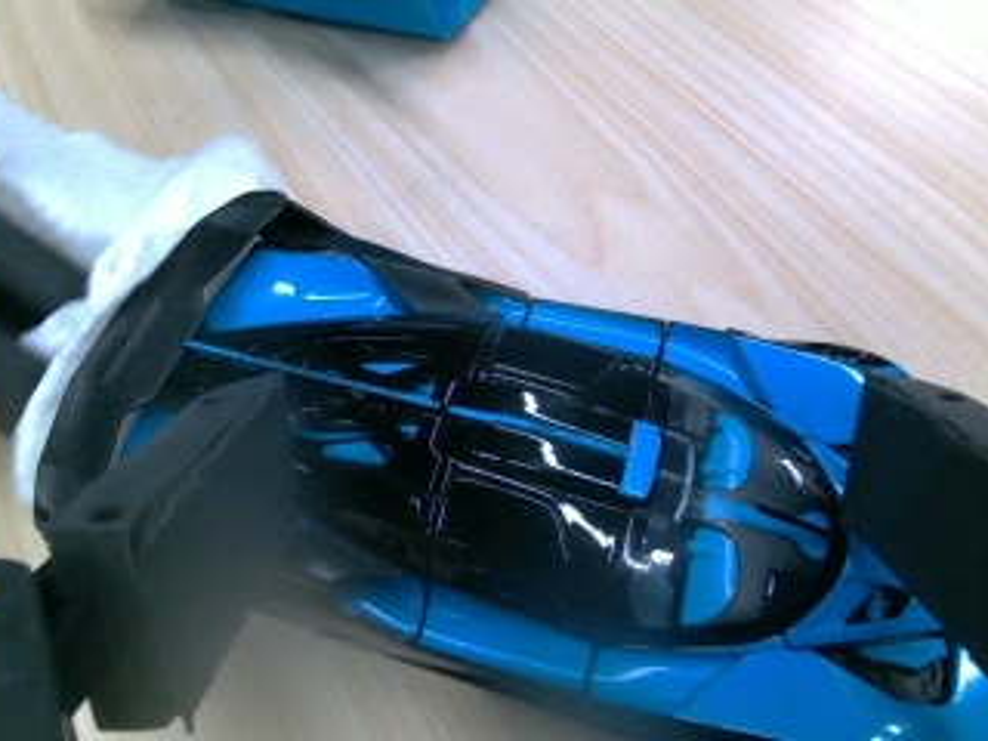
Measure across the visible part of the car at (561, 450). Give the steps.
True span ≈ 6.2 cm
Endpoints: (502, 676), (599, 309)
Apparent span = √((599 − 502)² + (676 − 309)²) = 380 px
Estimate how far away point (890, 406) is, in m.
0.081
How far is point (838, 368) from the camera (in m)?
0.109
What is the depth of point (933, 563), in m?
0.075
